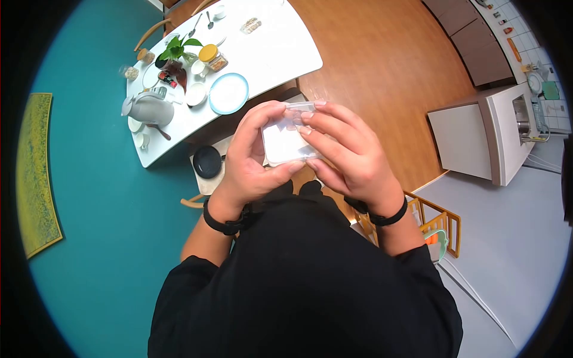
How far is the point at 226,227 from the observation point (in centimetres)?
28.4

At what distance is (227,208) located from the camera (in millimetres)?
258

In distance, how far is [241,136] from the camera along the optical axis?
0.20 metres

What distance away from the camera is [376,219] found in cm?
29.0

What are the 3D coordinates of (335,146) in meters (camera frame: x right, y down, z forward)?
(0.041, -0.037, 0.189)

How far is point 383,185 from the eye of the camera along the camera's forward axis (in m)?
0.23

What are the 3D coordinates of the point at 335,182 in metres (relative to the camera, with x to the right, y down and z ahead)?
(0.046, 0.001, 0.218)

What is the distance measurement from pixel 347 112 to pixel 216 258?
13.37 inches

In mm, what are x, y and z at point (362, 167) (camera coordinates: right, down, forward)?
(72, -16, 192)

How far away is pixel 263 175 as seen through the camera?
0.709ft

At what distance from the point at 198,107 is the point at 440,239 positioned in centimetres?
133.2

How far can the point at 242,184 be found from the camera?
0.750ft

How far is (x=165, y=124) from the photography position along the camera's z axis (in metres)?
0.78

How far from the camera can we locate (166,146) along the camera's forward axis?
31.80 inches
